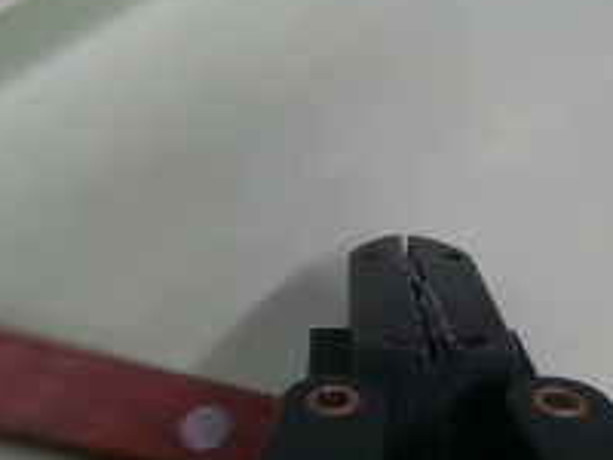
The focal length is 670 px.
Distance to the surface at [65, 400] exceeds distance to the surface at [553, 381] by how much?
about 31 mm
Camera-to-surface at [571, 7] range?
about 152 mm
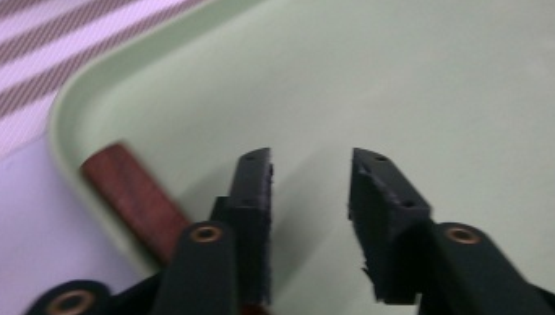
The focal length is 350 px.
Camera-to-surface at [190, 148] range?
about 135 mm
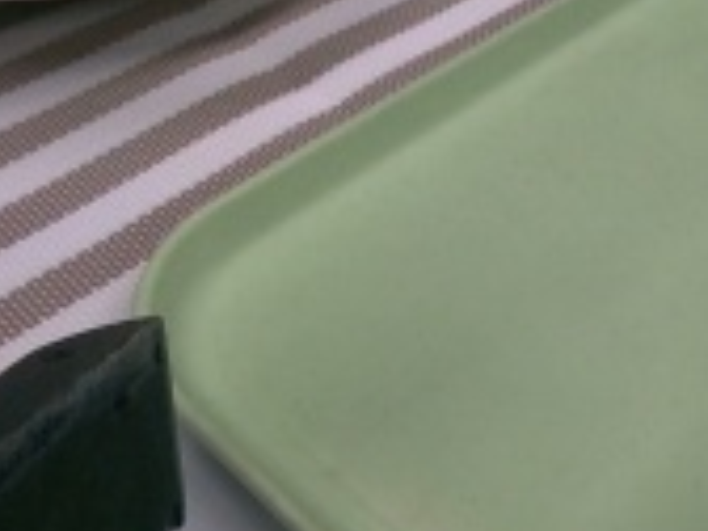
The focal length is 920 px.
Camera-to-surface at [587, 364] range?
about 187 mm
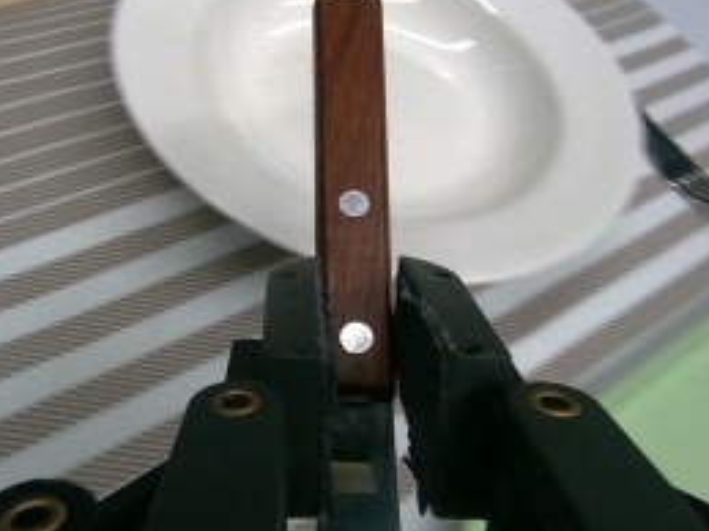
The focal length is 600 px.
Camera-to-surface at [143, 351] range?
about 185 mm
